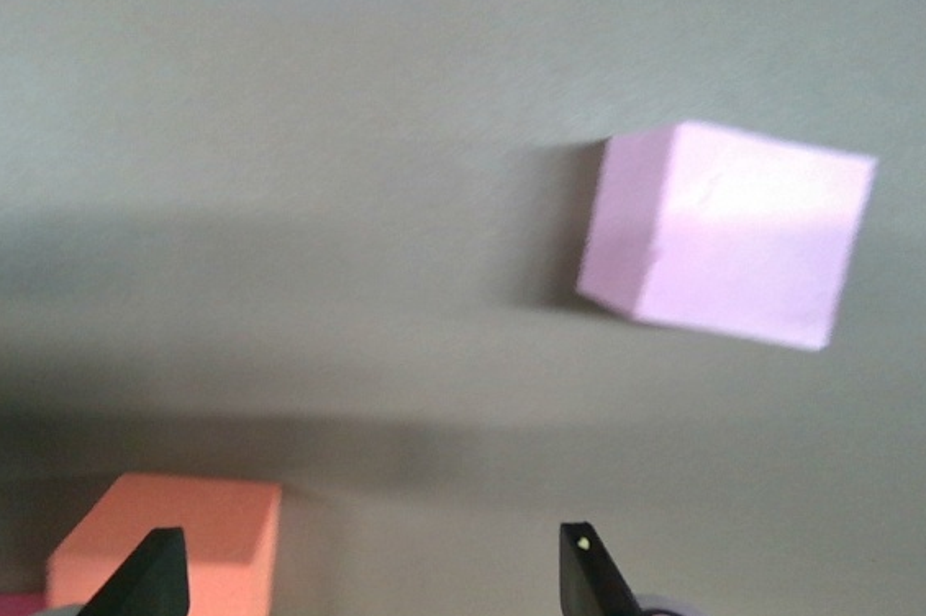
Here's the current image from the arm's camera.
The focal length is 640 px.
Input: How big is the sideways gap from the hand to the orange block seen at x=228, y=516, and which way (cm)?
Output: Should be 5.6 cm to the left.
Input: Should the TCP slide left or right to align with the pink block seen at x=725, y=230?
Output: From what I can see, right.
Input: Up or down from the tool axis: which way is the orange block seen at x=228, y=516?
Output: It's down in the gripper's frame.
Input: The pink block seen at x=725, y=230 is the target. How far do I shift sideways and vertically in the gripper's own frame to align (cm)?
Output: The gripper should go 10.4 cm to the right and 7.8 cm up.
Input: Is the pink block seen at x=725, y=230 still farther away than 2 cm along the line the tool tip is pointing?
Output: Yes.
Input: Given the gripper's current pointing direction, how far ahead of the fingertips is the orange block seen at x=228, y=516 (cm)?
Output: 6.0 cm ahead.
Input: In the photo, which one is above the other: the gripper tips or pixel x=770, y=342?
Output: In the photo, pixel x=770, y=342 is above the gripper tips.
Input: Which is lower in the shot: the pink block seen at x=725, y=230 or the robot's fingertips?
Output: In the shot, the robot's fingertips appear lower than the pink block seen at x=725, y=230.
